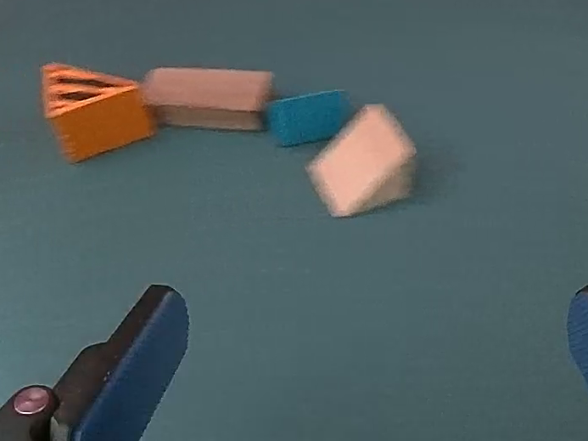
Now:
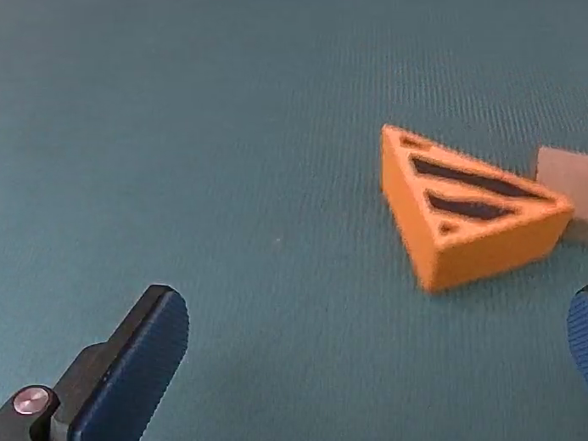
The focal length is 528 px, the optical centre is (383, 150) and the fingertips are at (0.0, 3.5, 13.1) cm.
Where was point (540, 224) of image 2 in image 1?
[114, 101]
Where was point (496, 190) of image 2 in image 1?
[96, 86]
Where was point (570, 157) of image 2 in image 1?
[174, 71]
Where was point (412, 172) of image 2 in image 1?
[52, 83]
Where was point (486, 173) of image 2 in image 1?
[92, 77]
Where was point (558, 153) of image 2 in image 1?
[168, 69]
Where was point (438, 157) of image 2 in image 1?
[71, 73]
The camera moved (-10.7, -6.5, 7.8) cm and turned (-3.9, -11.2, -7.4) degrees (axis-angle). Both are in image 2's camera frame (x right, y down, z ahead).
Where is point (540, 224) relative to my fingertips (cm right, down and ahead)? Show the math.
In image 1: (114, 101)
Lens distortion: too large to triangulate
Depth ~ 13.6 cm
Right of the camera ~ 4.2 cm
Down from the camera ~ 2.0 cm
From the fingertips = (right, down, depth) - fingertips = (4.2, 2.0, 13.6) - (0.0, 3.5, 13.1) = (4.2, -1.5, 0.5) cm
Between the fingers? maybe
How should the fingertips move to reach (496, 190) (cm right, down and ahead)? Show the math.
In image 1: (96, 86)
Lens distortion: too large to triangulate
Depth ~ 13.7 cm
Right of the camera = (x - centre x) * depth / focal length = (496 - 383) * 13.7 / 528 = 2.9 cm
Down from the camera = (y - centre y) * depth / focal length = (190 - 150) * 13.7 / 528 = 1.0 cm
From the fingertips = (right, down, depth) - fingertips = (2.9, 1.0, 13.7) - (0.0, 3.5, 13.1) = (2.9, -2.5, 0.6) cm
Between the fingers? no
